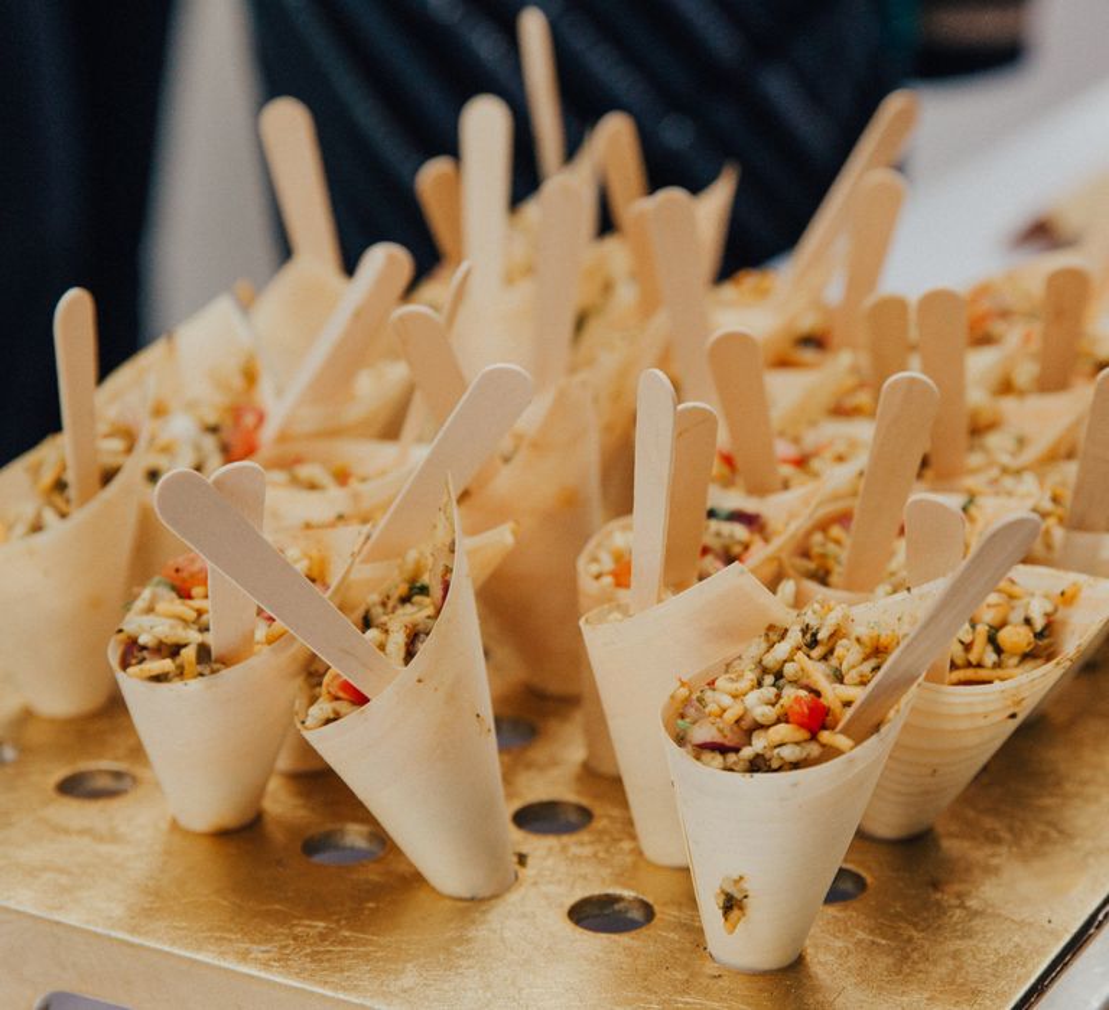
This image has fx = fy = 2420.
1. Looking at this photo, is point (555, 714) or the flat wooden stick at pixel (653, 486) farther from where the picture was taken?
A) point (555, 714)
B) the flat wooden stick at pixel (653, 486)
A)
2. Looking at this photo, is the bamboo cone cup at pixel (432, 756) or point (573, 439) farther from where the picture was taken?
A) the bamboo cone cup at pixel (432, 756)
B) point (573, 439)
B)
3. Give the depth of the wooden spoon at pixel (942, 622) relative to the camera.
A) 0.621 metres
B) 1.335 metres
A)
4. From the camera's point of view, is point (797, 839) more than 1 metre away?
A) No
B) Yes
A)
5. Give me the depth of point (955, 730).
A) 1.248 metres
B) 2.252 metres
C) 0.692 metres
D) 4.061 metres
C)
